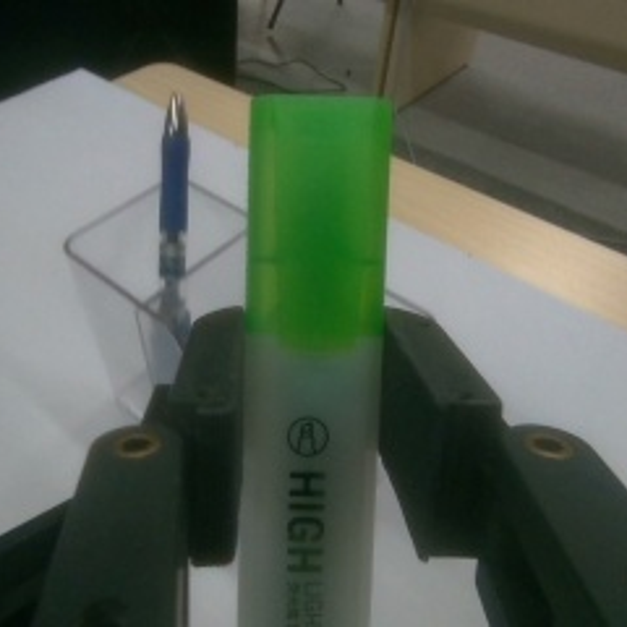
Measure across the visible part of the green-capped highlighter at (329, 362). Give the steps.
Actual size: about 1.9 cm
Opposite edges: (246, 359), (379, 365)
Apparent size = sqrt((379 - 246)^2 + (365 - 359)^2) = 133 px
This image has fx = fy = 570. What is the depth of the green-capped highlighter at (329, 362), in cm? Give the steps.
Distance = focal length * actual size / apparent size = 570 * 1.9 / 133 = 8.1 cm
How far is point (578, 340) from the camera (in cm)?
31.5
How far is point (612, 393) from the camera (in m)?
0.291
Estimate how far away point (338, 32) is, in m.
2.161
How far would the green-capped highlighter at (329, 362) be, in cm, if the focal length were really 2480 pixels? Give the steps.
Distance = focal length * actual size / apparent size = 2480 * 1.9 / 133 = 35.4 cm
